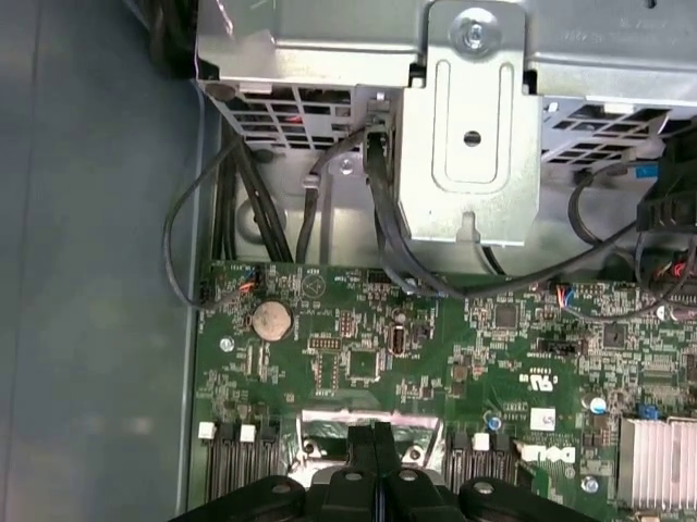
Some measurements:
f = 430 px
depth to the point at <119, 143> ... 14.4 cm.
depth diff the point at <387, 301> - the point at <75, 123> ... 11.1 cm.
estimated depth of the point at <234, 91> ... 16.0 cm.
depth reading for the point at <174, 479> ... 21.4 cm.
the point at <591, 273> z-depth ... 23.5 cm.
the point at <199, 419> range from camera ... 22.6 cm.
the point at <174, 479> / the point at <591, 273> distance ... 24.4 cm.
